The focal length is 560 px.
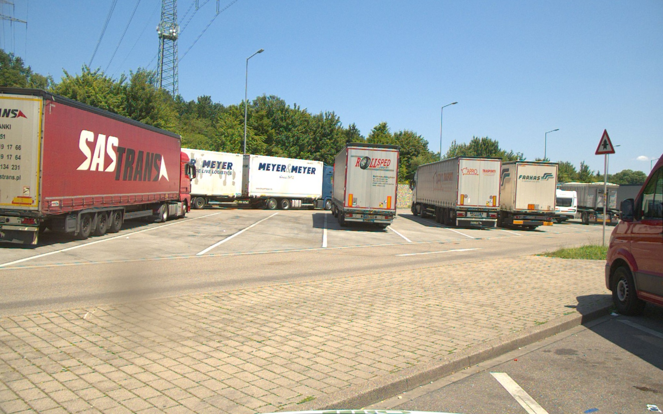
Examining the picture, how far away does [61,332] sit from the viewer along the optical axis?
5.69 metres

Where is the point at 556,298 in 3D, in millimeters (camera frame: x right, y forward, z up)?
(3448, 8738, -1413)

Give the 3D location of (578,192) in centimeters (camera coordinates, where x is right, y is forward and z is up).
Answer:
(2085, 4805, 89)

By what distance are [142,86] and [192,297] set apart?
41107mm

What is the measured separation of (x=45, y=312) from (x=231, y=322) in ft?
8.70

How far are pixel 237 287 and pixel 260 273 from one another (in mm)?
1951

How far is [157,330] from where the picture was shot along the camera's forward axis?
5.88m

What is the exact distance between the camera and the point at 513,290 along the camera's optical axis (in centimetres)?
923

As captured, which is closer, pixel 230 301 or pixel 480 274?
pixel 230 301

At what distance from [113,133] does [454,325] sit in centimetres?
1613

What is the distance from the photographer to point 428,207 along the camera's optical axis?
41.9 m

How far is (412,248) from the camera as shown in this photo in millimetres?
18672

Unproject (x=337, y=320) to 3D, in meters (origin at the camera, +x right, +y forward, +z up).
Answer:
(0.01, 6.77, -1.35)

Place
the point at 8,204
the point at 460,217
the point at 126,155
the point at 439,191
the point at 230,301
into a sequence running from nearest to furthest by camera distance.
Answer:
the point at 230,301
the point at 8,204
the point at 126,155
the point at 460,217
the point at 439,191

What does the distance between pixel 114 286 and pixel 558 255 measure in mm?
11520

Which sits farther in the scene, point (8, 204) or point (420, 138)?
point (420, 138)

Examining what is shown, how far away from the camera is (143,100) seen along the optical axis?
44.8m

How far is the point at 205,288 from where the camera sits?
30.7ft

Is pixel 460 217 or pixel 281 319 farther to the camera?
pixel 460 217

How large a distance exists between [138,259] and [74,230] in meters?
3.83

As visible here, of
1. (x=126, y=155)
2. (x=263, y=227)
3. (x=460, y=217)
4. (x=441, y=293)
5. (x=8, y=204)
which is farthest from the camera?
(x=460, y=217)

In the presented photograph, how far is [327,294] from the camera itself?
836 centimetres

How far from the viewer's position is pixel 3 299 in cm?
803
